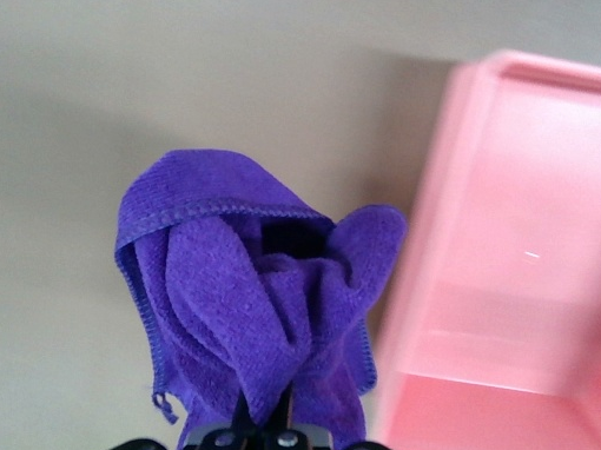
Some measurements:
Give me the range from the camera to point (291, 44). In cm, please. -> 35.4 centimeters
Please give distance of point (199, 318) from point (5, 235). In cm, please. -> 33.9 centimeters
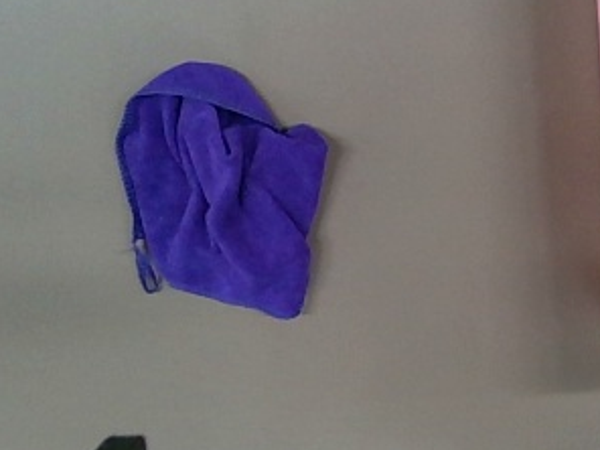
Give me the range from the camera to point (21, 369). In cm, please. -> 68.5 centimeters
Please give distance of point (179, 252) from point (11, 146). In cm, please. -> 15.0 centimeters
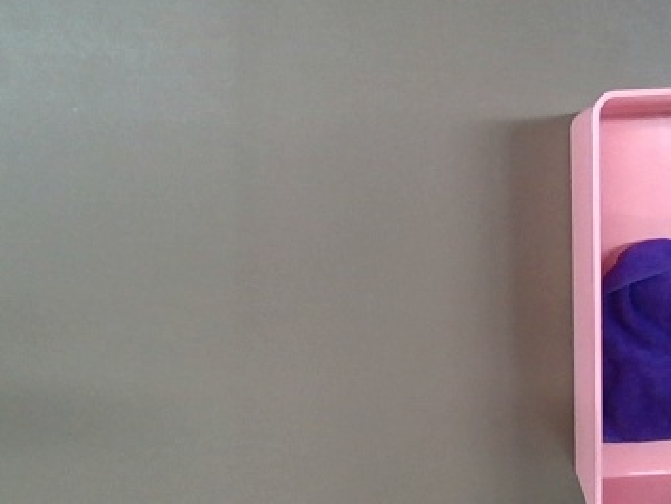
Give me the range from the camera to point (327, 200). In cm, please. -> 57.5 centimeters
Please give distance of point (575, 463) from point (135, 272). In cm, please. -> 38.9 centimeters
